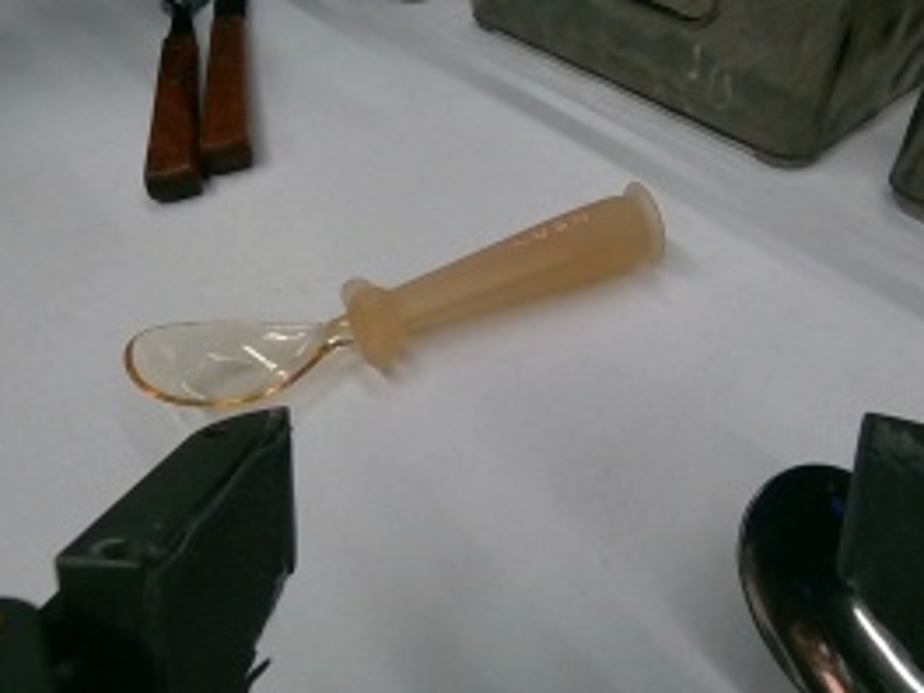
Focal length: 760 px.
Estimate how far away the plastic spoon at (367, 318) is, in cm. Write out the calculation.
Actual span ≈ 13.3 cm
Edge pixels: (140, 387), (660, 231)
Span in pixels = √((660 - 140)² + (387 - 231)²) = 543 px
Distance = focal length · actual span / span in pixels = 760 · 13.3 / 543 = 18.6 cm
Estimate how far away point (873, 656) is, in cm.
11.3
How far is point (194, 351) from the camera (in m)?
0.191
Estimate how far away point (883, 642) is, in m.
0.114
